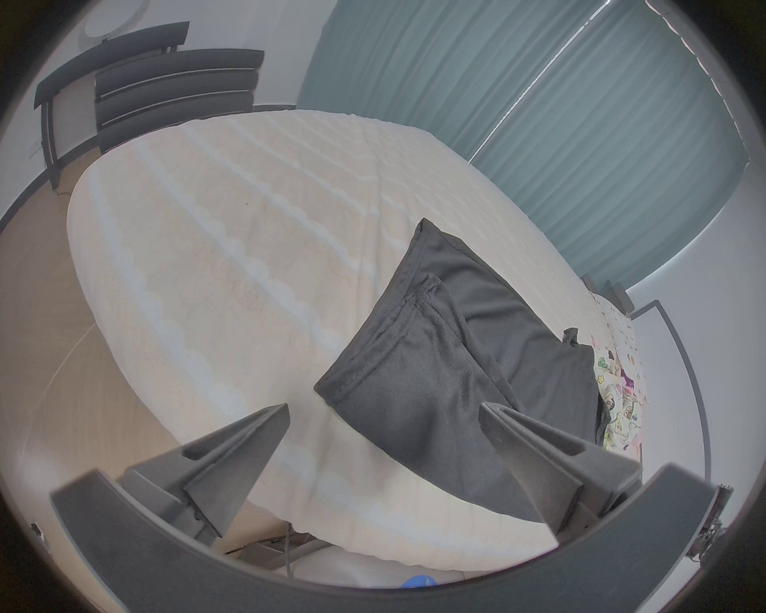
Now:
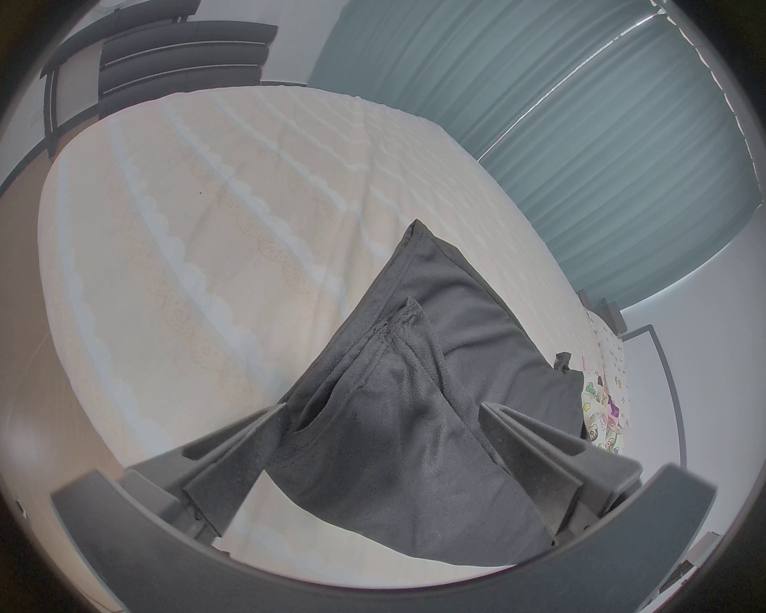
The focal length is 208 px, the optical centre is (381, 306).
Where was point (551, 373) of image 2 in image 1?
[560, 346]
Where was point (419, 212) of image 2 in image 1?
[425, 212]
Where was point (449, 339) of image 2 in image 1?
[465, 309]
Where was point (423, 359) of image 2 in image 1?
[447, 319]
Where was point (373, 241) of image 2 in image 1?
[391, 237]
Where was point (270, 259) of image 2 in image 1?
[316, 252]
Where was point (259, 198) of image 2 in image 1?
[296, 207]
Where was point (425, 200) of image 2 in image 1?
[428, 202]
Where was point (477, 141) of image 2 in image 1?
[468, 141]
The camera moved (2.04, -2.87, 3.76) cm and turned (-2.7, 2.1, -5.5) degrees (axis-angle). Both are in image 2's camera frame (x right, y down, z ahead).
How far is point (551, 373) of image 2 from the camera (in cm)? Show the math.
Match in image 1: (560, 346)
Lens distortion: too large to triangulate
Estimated depth ≈ 30.5 cm
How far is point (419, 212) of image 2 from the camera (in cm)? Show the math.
Match in image 1: (425, 212)
Lens distortion: small
Without the rotation = (425, 212) rotated by (2.7, -2.1, 5.5) degrees = (427, 205)
Shift in x = 427 − 419 = 8 px, too small to triangulate
Estimated depth ≈ 27.8 cm
